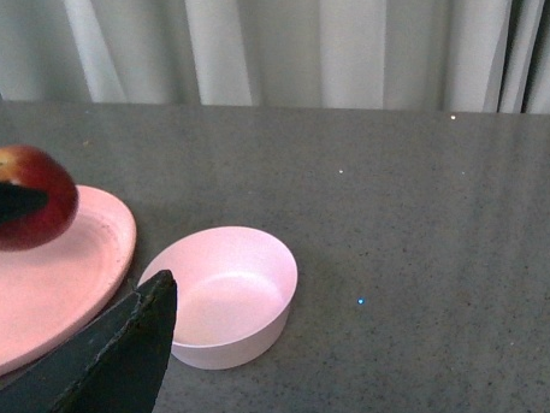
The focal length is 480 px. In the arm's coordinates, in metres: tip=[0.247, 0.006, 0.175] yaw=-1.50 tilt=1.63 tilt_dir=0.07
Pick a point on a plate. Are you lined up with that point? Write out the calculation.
Plate: at (17, 302)
Where the gripper would land if lowered vertically: below the picture
Error right in the picture ≈ -0.290 m
Error up in the picture ≈ 0.238 m
Picture right, in the arm's axes = (cos(yaw), sin(yaw)) = (cos(-1.50), sin(-1.50)) = (0.071, -0.997)
Picture up, in the arm's axes = (-sin(yaw), cos(yaw)) = (0.997, 0.071)
Move = error right * picture right + error up * picture up = -0.290 * (0.071, -0.997) + 0.238 * (0.997, 0.071) = (0.217, 0.306) m
New position = tip + move = (0.247, 0.006) + (0.217, 0.306) = (0.464, 0.312) m
Length of the move = sqrt(0.217^2 + 0.306^2) = 0.375 m
Lined up (within 0.02 m)? 0.375 >= 0.02, so no
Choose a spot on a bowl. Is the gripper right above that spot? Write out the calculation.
Bowl: at (234, 273)
Where the gripper would land if lowered vertically: below the picture
Error right in the picture ≈ -0.105 m
Error up in the picture ≈ 0.268 m
Picture right, in the arm's axes = (cos(yaw), sin(yaw)) = (cos(-1.50), sin(-1.50)) = (0.071, -0.997)
Picture up, in the arm's axes = (-sin(yaw), cos(yaw)) = (0.997, 0.071)
Move = error right * picture right + error up * picture up = -0.105 * (0.071, -0.997) + 0.268 * (0.997, 0.071) = (0.260, 0.124) m
New position = tip + move = (0.247, 0.006) + (0.260, 0.124) = (0.507, 0.130) m
Length of the move = sqrt(0.260^2 + 0.124^2) = 0.288 m
Lined up (within 0.02 m)? 0.288 >= 0.02, so no
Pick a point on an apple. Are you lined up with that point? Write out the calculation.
Apple: at (25, 165)
Where the gripper would land if lowered vertically: below the picture
Error right in the picture ≈ -0.243 m
Error up in the picture ≈ 0.242 m
Picture right, in the arm's axes = (cos(yaw), sin(yaw)) = (cos(-1.50), sin(-1.50)) = (0.071, -0.997)
Picture up, in the arm's axes = (-sin(yaw), cos(yaw)) = (0.997, 0.071)
Move = error right * picture right + error up * picture up = -0.243 * (0.071, -0.997) + 0.242 * (0.997, 0.071) = (0.224, 0.259) m
New position = tip + move = (0.247, 0.006) + (0.224, 0.259) = (0.471, 0.265) m
Length of the move = sqrt(0.224^2 + 0.259^2) = 0.342 m
Lined up (within 0.02 m)? 0.342 >= 0.02, so no
